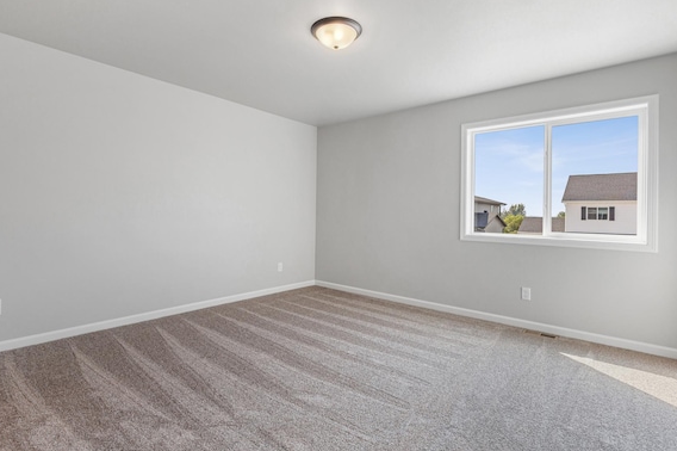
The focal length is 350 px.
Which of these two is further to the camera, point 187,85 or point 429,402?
point 187,85

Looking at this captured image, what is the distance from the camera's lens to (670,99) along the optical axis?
296cm

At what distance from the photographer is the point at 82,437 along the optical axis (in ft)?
5.91

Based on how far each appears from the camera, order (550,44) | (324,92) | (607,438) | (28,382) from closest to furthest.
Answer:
1. (607,438)
2. (28,382)
3. (550,44)
4. (324,92)

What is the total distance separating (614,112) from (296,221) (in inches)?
158

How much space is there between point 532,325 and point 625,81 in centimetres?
246

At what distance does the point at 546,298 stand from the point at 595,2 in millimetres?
2601

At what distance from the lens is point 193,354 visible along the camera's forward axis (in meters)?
2.86

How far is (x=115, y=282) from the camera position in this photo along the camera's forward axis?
348 cm

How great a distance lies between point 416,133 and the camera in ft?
14.8

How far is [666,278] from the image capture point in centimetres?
301

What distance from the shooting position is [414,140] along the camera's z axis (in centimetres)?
455

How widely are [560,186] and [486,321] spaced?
1636 mm

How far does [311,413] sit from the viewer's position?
2082mm

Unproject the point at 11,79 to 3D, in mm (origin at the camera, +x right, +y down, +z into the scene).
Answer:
(-2719, -1213, 2816)

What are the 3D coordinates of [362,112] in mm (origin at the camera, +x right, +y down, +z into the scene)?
(335, -1563, 4795)

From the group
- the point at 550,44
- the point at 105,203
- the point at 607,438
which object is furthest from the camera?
the point at 105,203

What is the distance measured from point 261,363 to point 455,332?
197cm

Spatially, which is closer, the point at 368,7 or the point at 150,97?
the point at 368,7

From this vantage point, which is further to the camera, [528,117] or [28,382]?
[528,117]

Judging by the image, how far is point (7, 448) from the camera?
5.58ft

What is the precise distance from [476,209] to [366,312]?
71.5 inches

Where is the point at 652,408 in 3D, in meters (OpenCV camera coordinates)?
(1.95, 1.13, 2.22)
